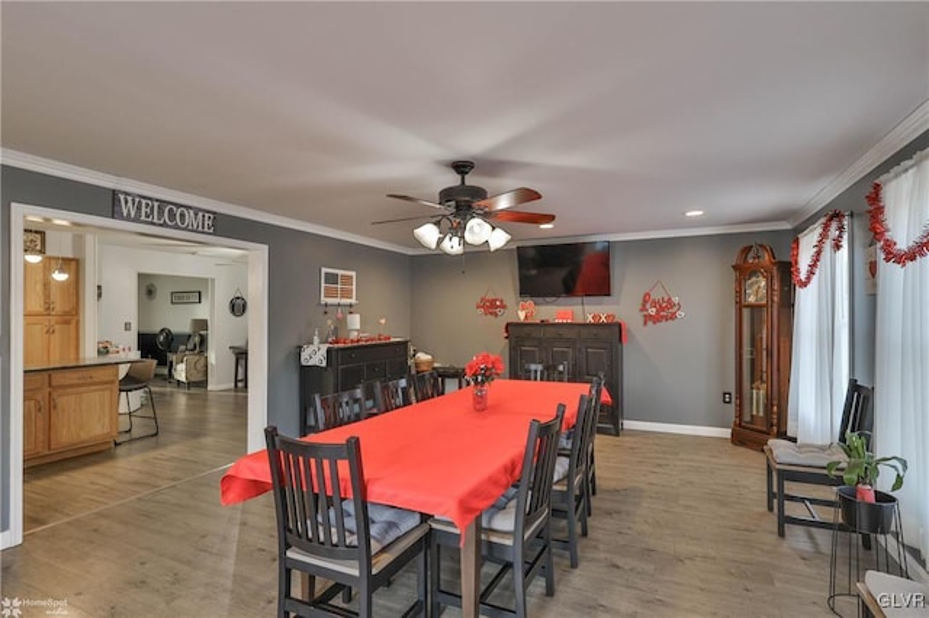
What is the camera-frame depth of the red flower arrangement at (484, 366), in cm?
328.3
